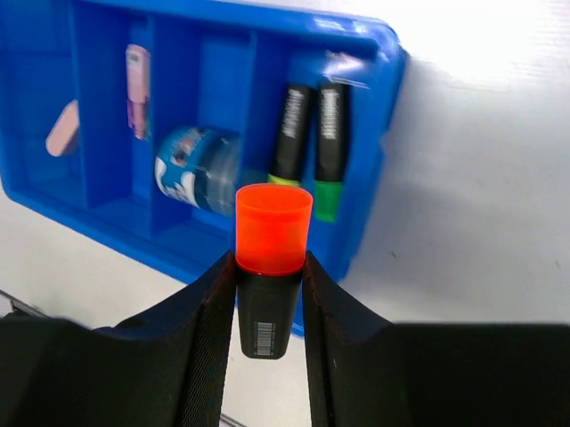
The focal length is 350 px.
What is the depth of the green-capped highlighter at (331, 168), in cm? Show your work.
Real span ≈ 10.1 cm
Opposite edges: (329, 221), (335, 83)
Span in the image = √((335 − 329)² + (221 − 83)²) = 138 px
Depth = focal length × real span / span in the image = 350 × 10.1 / 138 = 25.6 cm
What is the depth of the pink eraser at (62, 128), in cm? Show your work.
Real span ≈ 4.2 cm
Opposite edges: (62, 110), (62, 155)
Span in the image = 155 − 110 = 45 px
Depth = focal length × real span / span in the image = 350 × 4.2 / 45 = 32.7 cm
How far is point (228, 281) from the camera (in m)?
0.11
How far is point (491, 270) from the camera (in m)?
0.26
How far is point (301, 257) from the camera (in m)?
0.13
